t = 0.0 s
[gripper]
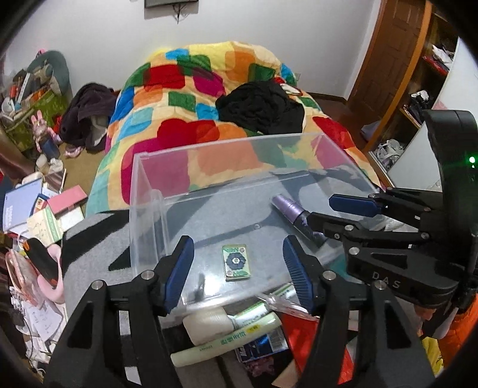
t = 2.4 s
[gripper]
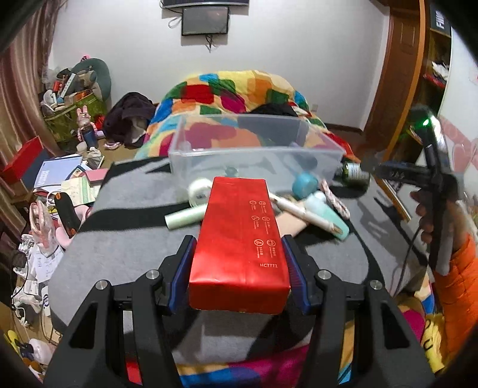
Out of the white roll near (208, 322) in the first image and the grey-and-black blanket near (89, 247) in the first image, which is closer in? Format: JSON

{"value": "white roll"}

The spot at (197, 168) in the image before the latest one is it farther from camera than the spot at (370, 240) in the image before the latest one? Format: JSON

{"value": true}

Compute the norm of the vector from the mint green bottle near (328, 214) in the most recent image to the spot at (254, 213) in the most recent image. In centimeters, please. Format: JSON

{"value_cm": 12.6}

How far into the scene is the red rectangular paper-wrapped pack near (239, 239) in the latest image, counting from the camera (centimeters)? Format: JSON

{"value_cm": 10.8}

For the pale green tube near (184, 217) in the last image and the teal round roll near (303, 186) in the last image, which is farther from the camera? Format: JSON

{"value": "teal round roll"}

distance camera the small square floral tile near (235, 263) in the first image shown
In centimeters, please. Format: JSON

{"value_cm": 17.3}

